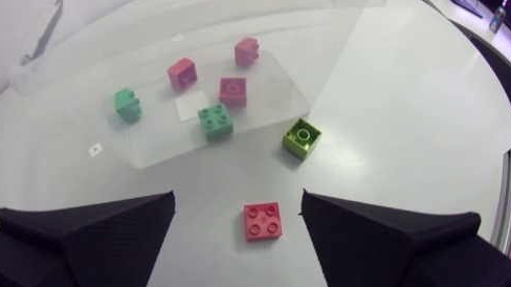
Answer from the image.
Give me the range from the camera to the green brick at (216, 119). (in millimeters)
Estimated at 231 millimeters.
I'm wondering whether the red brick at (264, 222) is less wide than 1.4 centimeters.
no
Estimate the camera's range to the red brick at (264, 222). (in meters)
Its depth is about 0.201 meters.
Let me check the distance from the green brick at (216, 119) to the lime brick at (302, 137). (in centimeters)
Around 9.7 centimeters, point to point.
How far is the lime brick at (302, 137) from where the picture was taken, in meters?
It's roughly 0.255 meters from the lens.
